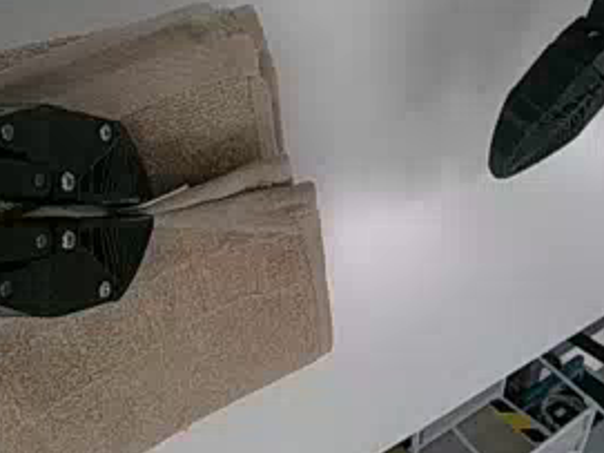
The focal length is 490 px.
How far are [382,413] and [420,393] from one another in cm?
4.5

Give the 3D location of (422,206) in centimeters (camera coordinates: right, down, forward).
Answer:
(9.3, -1.6, 36.9)

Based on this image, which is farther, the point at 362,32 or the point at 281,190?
the point at 362,32

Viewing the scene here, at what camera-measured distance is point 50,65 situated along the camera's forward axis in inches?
7.07

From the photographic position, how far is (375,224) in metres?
0.352

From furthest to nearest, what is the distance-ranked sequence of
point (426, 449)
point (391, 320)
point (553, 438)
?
point (426, 449)
point (553, 438)
point (391, 320)

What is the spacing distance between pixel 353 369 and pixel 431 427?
74.65 inches

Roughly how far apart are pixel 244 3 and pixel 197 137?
8.1 centimetres

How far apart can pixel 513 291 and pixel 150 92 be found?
0.411m

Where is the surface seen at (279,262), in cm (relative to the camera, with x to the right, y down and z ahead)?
(-1.1, 1.8, 25.4)

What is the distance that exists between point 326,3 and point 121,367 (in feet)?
0.712

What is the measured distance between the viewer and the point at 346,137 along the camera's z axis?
308 mm

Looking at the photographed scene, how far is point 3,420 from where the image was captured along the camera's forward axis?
216 millimetres

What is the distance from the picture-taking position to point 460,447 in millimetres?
2091

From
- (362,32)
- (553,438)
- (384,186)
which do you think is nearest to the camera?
(362,32)

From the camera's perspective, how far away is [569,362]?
2.513m

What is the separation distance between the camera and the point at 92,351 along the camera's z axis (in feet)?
0.735

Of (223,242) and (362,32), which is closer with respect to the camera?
(223,242)

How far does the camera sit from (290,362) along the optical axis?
283 mm

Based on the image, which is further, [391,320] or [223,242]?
[391,320]

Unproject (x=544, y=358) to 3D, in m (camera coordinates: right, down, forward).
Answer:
(1.248, 0.675, 2.467)

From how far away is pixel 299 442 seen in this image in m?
0.402

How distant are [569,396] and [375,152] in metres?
2.561
